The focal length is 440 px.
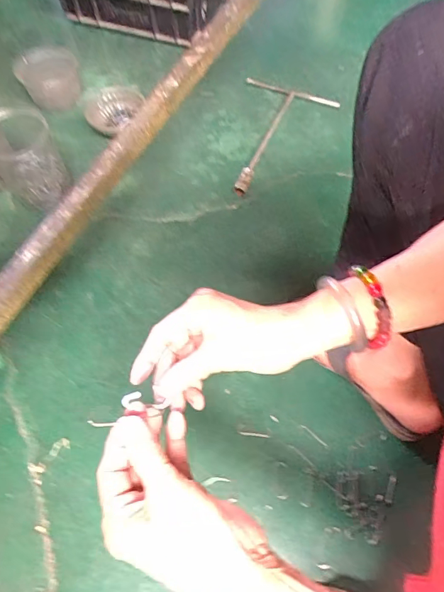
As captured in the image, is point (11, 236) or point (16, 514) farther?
point (11, 236)

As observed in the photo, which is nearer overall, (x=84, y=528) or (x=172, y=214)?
(x=84, y=528)

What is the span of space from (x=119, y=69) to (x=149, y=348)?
2.674 feet

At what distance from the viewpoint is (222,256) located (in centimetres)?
69.6

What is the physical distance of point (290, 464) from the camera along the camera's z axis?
1.829 feet

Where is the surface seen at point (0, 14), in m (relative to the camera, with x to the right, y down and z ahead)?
(-0.456, -0.580, 0.897)

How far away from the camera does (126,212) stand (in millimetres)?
743

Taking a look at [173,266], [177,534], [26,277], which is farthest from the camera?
[173,266]

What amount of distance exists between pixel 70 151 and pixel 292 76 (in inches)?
18.70

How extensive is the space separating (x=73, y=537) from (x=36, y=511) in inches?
2.39

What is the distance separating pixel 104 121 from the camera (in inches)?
32.94

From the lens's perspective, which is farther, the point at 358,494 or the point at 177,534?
the point at 358,494

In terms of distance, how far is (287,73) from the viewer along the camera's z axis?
2.967ft

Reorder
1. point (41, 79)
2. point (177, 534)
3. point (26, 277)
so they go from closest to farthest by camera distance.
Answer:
1. point (177, 534)
2. point (26, 277)
3. point (41, 79)

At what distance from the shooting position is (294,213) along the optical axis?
744 mm

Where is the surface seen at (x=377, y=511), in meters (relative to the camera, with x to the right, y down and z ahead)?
(0.188, 0.261, 0.526)

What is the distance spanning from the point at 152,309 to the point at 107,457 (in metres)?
0.390

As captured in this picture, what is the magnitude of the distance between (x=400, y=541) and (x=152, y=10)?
3.276ft

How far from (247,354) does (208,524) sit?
4.58 inches

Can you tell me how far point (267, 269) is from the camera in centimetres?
68.8

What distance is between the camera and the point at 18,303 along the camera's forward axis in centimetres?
51.1

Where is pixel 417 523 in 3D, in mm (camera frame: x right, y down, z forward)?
(231, 269, 514)

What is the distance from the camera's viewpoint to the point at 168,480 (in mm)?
256
